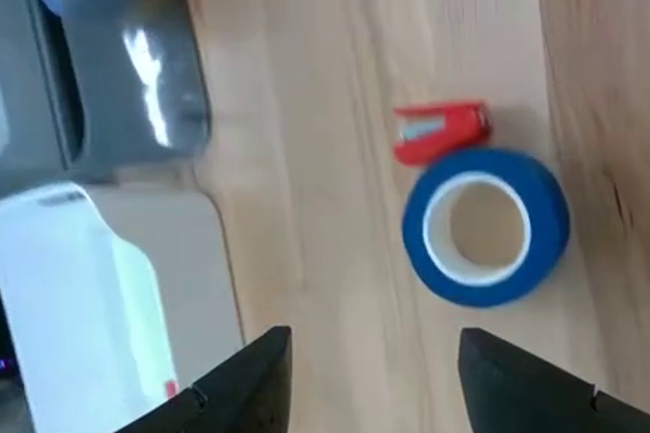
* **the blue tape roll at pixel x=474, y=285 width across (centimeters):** 6.3
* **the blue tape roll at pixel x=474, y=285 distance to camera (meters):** 0.190
